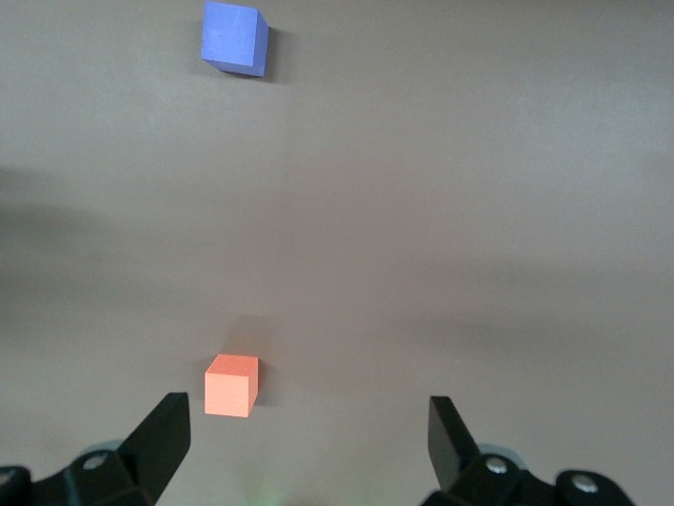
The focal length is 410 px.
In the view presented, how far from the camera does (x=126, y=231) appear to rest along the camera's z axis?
563mm

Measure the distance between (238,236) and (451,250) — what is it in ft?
0.960

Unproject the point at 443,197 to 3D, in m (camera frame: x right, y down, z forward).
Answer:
(0.139, -0.076, 0.542)

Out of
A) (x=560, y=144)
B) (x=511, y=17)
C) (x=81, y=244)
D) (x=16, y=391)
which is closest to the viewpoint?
(x=511, y=17)

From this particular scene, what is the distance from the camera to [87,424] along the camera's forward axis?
632mm

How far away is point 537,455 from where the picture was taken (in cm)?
62.6

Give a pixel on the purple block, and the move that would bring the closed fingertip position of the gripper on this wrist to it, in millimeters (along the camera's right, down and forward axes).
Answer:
(233,37), offset (-107, -301, 285)

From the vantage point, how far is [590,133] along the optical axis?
51.9 cm

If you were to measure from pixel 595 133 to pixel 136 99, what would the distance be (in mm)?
594

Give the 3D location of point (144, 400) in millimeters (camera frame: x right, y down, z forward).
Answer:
(-299, 223, 621)

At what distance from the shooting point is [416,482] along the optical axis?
642mm

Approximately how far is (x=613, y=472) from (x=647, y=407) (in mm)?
119

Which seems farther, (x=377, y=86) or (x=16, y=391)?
(x=16, y=391)

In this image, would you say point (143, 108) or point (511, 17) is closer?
point (511, 17)

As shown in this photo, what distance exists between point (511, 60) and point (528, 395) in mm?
468

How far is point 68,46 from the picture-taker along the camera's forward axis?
510 mm

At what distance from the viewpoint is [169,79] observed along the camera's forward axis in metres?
0.517

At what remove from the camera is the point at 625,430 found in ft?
2.011

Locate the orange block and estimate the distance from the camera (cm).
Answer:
(232, 385), 54.9 cm
